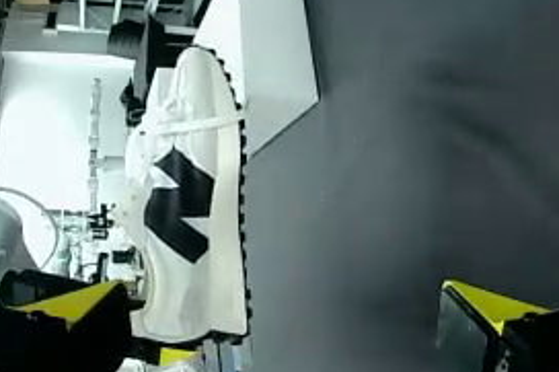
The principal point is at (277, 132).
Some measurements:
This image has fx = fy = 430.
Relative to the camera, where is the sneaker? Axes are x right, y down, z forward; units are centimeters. -9.1, 6.9, 35.7
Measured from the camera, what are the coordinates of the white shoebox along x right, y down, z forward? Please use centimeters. -6.1, -18.7, 74.4
